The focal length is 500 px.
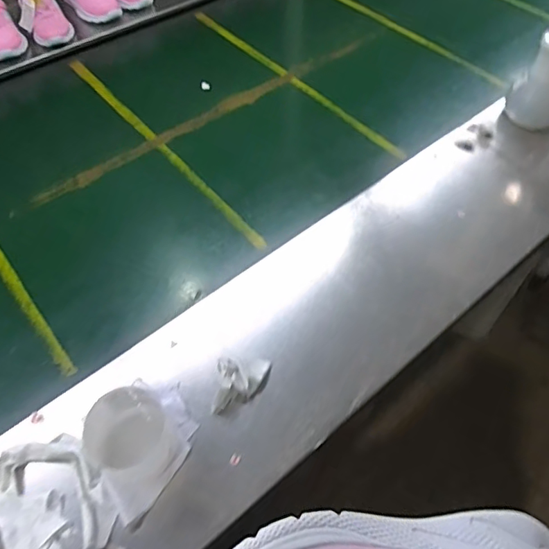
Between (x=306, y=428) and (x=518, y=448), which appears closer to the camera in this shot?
(x=306, y=428)

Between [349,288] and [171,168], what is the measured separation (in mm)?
412

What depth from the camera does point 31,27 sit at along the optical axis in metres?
1.09

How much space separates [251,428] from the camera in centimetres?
65.3

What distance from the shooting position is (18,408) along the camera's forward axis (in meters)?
0.69

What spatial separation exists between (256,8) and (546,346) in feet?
3.99

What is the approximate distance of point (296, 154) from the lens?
0.96 m

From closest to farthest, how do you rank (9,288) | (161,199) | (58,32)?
(9,288) → (161,199) → (58,32)

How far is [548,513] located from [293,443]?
951 mm

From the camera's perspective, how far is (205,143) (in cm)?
97.9

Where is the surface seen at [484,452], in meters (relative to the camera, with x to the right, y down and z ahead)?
(0.548, 0.458, 1.316)

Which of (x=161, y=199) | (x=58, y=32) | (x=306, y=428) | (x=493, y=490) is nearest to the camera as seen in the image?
(x=306, y=428)

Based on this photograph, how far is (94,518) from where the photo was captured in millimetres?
590

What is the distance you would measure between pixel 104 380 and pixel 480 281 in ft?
1.85

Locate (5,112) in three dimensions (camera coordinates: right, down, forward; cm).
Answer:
(-55.6, -33.9, 105.1)

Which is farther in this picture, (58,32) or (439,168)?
(58,32)

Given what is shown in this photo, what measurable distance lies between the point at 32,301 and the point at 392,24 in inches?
40.51

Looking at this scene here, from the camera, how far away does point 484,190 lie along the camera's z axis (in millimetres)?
873

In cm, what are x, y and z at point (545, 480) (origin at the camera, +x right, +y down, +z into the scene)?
(68.1, 51.1, 126.7)

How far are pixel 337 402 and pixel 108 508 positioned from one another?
0.972 feet

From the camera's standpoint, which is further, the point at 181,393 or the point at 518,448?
the point at 518,448

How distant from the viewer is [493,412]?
1.33 metres

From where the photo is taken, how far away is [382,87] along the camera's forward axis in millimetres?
1114
